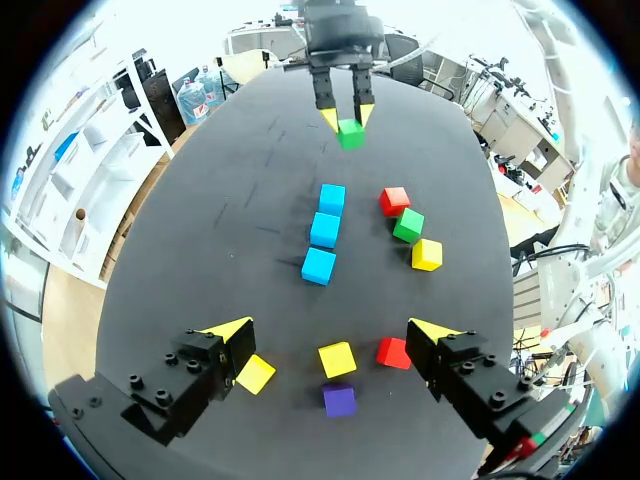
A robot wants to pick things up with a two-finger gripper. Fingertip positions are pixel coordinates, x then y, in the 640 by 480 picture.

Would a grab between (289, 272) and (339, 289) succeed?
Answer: Yes

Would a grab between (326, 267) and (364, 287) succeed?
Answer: No

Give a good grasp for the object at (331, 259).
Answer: [[296, 263], [339, 276]]

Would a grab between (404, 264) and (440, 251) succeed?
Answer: Yes

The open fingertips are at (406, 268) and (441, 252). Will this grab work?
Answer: Yes

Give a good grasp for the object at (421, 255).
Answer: [[400, 255], [445, 260]]

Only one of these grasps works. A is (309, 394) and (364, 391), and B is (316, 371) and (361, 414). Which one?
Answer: A

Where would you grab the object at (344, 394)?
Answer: [[313, 399], [360, 392]]

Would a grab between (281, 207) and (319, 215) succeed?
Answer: No

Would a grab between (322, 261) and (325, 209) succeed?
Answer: No

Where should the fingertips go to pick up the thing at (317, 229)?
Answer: [[304, 230], [344, 239]]

